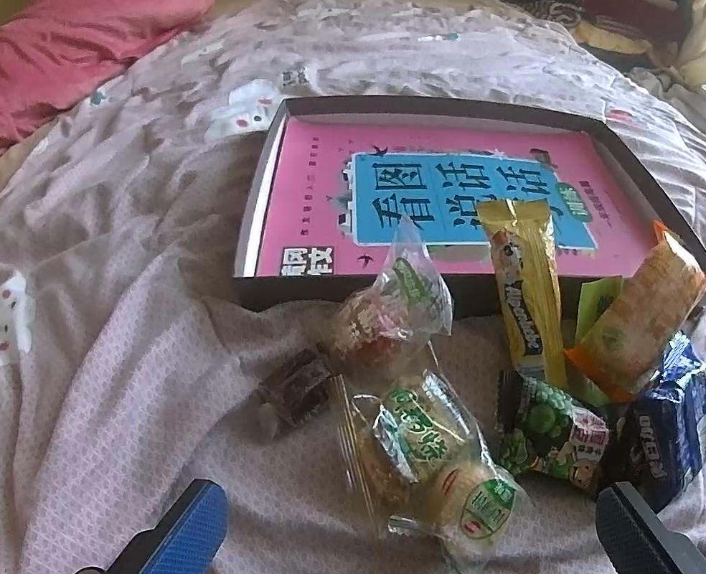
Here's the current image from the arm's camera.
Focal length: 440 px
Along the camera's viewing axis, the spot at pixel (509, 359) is 209 mm out.
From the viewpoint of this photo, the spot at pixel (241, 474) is 175 mm away.
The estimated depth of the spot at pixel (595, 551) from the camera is 147 mm.
